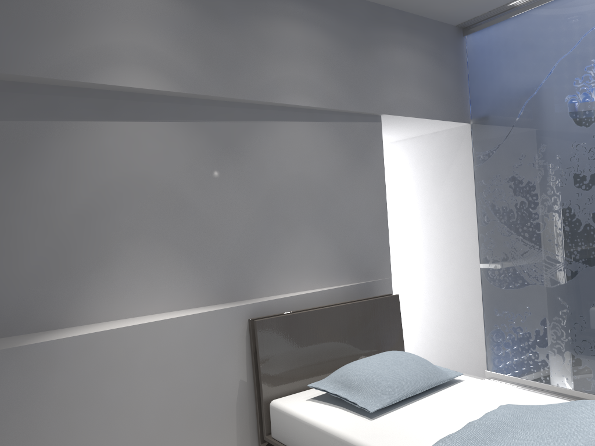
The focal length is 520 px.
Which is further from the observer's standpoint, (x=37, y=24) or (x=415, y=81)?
(x=415, y=81)

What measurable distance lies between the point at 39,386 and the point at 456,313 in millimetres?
3209

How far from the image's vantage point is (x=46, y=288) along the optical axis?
228cm

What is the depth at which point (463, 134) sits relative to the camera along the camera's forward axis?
4090 mm

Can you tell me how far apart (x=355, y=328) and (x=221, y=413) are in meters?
0.90

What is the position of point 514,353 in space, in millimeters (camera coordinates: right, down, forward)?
(1599, 965, 3796)

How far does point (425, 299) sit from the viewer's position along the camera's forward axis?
4.51m

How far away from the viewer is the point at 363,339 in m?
3.01

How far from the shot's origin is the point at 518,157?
369cm

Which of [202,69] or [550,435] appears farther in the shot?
[202,69]

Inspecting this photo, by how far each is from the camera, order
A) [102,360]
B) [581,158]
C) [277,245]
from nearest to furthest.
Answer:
1. [102,360]
2. [277,245]
3. [581,158]

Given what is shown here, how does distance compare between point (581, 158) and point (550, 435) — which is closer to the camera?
point (550, 435)

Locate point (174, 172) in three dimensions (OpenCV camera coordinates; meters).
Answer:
(-0.63, -0.26, 2.64)

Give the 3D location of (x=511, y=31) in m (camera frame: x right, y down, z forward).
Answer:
(1.53, -1.37, 3.69)

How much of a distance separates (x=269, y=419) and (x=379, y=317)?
0.90m

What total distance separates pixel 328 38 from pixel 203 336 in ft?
6.36

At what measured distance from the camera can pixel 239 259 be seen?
283 centimetres

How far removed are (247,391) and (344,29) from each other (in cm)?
226

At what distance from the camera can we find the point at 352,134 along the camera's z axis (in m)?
3.33

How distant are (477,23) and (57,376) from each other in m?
3.65

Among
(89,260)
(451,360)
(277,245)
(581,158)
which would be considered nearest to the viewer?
(89,260)

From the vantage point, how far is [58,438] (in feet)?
6.75

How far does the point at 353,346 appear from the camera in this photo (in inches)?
117
